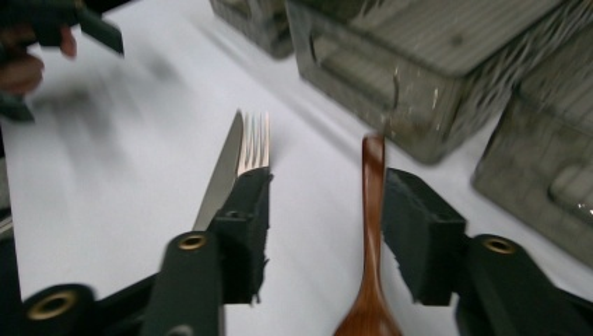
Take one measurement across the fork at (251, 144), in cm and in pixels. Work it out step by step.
True size ≈ 2.3 cm
Endpoints: (242, 144), (269, 144)
Apparent size = 269 − 242 = 27 px
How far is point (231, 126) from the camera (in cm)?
25.9
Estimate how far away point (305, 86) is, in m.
0.274
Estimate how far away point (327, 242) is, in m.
0.186
